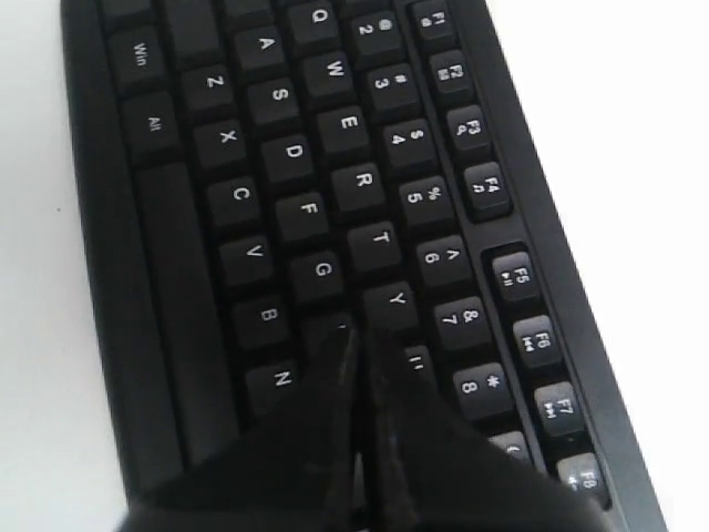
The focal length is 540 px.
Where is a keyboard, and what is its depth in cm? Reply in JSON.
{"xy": [278, 166], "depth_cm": 16.7}
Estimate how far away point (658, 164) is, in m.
0.190
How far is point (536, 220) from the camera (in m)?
0.166
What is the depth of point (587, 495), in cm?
14.8
